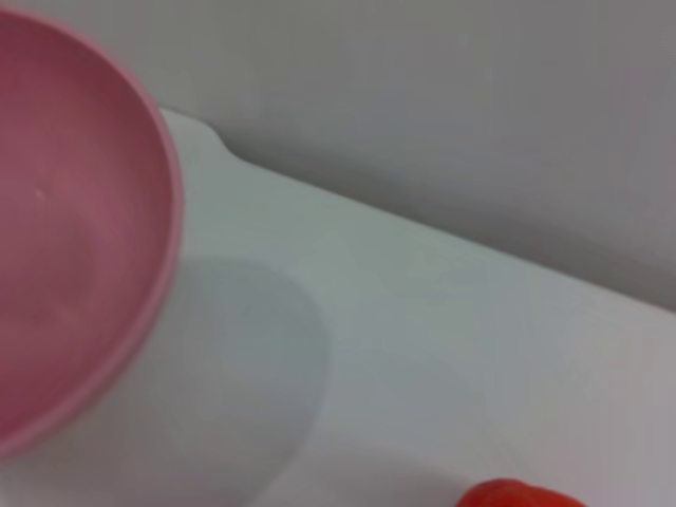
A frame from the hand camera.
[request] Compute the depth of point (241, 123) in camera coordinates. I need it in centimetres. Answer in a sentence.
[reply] It's roughly 44.3cm from the lens.
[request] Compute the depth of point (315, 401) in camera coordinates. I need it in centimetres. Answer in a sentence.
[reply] It's roughly 29.8cm from the lens.
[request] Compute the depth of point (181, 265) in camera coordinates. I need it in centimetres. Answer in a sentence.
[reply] It's roughly 36.2cm from the lens.
